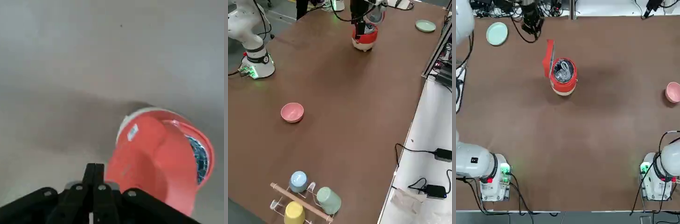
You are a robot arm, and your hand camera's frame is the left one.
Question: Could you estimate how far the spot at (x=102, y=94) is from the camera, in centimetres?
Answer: The spot at (x=102, y=94) sits about 46.5 cm away.

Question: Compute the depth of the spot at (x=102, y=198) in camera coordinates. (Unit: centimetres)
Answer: The depth is 9.8 cm.

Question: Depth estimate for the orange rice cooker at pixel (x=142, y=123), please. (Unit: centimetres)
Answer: It's about 26.9 cm away.

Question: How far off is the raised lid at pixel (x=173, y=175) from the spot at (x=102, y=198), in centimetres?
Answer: Looks like 9.8 cm.

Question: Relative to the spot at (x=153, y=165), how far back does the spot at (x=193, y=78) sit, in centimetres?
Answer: Estimated 27.5 cm.

